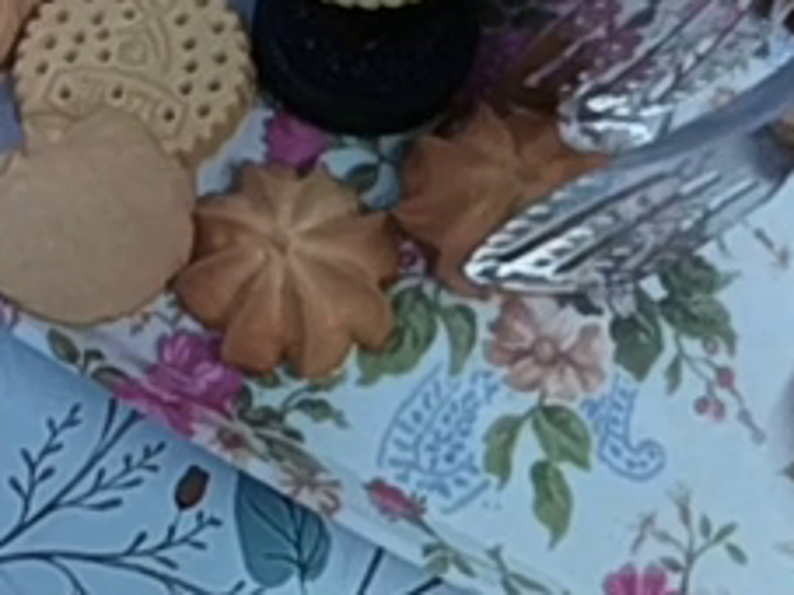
What's the grasp width for the flower-shaped cookie at [292, 271] (cm)?
Answer:
I'd estimate 3.9 cm.
Can you tell how far the flower-shaped cookie at [292, 271] is from the camera (cm)?
Answer:
22.0 cm.
What depth does the camera see the floral tray at (cm)?
Answer:
23.1 cm, roughly.
Estimate the distance that separates the floral tray at [617, 474] and the flower-shaped cookie at [292, 271]. (in cm)
Answer:
My estimate is 7.5 cm.
